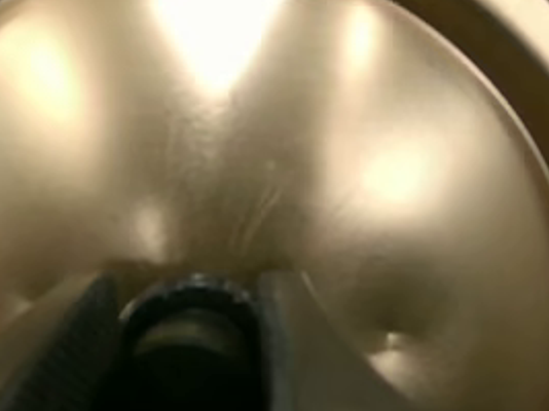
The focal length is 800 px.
**Question:** More than 30 centimetres between the camera and the lid at (202, 85)? (Y/N)
**Answer:** N

**Question:** Distance of the surface at (40, 220) from the lens? I need it in cm. Round it. Say it as you would aloud.
**Answer:** fifteen centimetres

**Question:** Work out how far the surface at (486, 294) is from the camera's viewpoint. I need it in cm. Round it. Say it as you would aloud.
**Answer:** fifteen centimetres

**Question:** distance camera the surface at (11, 155)
I need it in cm. Round it. Say it as you would aloud.
**Answer:** fifteen centimetres

**Question:** Does the surface at (521, 188) lie beyond 6 centimetres of the camera? (Y/N)
**Answer:** Y

**Question:** What is the distance between the camera and the surface at (181, 151)? I need it in cm. Round it. Say it as you would aloud.
**Answer:** fifteen centimetres

